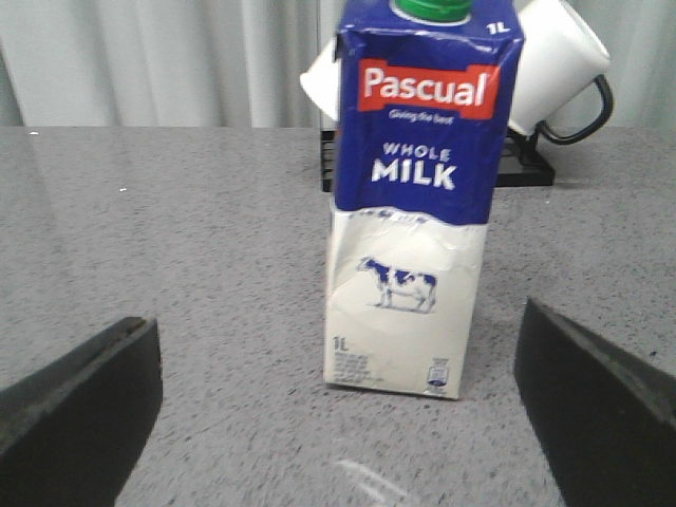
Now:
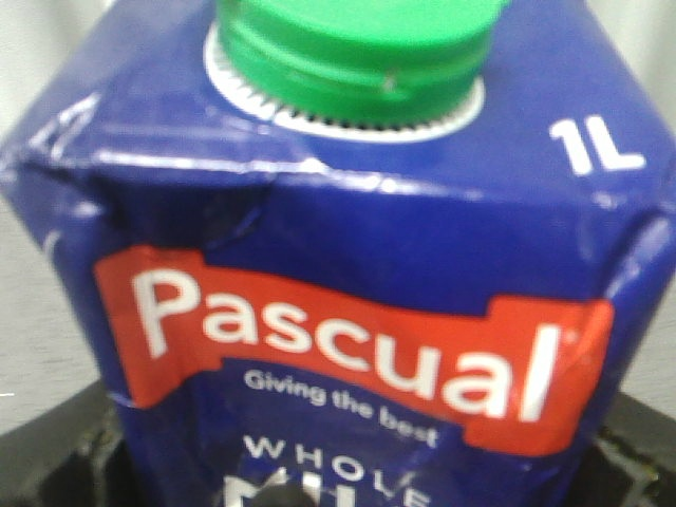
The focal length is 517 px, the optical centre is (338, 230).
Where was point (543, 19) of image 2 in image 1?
out of view
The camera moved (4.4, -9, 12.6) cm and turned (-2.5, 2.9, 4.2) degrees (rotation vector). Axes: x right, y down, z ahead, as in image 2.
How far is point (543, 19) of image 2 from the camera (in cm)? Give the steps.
In image 1: out of view, so can't triangulate
Estimated depth: about 6.1 cm
